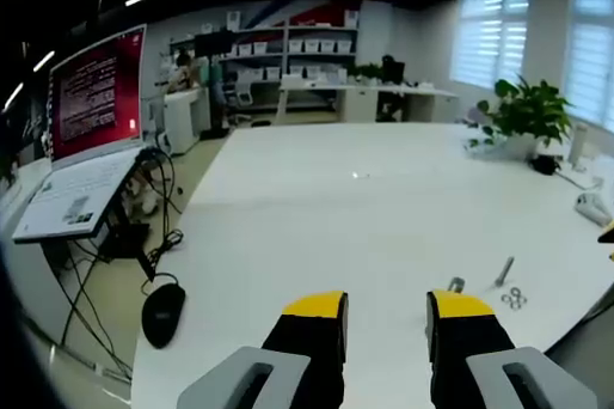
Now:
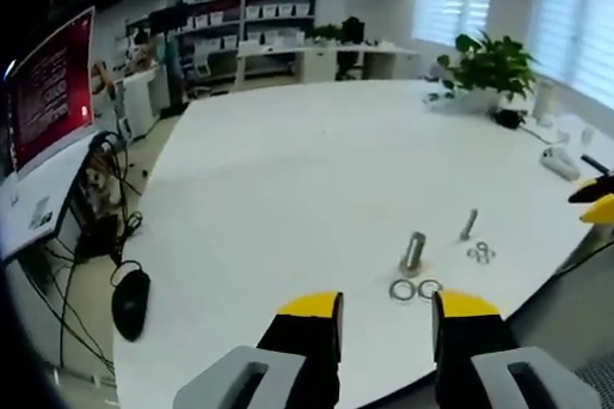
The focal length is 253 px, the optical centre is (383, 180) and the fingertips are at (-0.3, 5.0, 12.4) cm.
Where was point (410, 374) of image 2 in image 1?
out of view
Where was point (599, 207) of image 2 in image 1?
out of view
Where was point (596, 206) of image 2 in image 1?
out of view
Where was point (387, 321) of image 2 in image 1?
[419, 358]
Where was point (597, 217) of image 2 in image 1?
out of view
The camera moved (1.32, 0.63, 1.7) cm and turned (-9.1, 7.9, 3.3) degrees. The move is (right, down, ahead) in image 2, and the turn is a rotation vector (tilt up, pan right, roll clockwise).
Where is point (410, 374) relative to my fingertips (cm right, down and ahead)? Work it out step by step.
In image 1: out of view, so can't triangulate
Estimated depth ~ 21.3 cm
Right of the camera ~ 2.9 cm
Down from the camera ~ 21.0 cm
From the fingertips = (right, down, depth) - fingertips = (2.9, 21.0, 21.3) - (-0.3, 5.0, 12.4) = (3.2, 16.0, 8.9) cm
Between the fingers? no
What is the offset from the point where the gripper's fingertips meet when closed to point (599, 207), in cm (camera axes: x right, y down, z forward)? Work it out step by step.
In image 1: out of view, so can't triangulate
Estimated depth ~ 19.4 cm
Right of the camera ~ 22.8 cm
Down from the camera ~ 2.9 cm
From the fingertips = (right, down, depth) - fingertips = (22.8, 2.9, 19.4) - (-0.3, 5.0, 12.4) = (23.1, -2.1, 7.0) cm
Between the fingers? no
